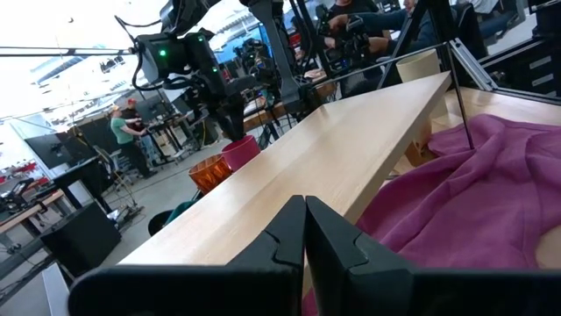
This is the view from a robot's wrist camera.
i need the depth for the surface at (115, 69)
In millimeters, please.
4522 mm
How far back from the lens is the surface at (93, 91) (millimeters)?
4349 mm
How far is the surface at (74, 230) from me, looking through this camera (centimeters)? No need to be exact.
288 cm
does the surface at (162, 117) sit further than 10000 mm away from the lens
no
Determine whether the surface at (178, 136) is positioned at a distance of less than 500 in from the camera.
yes
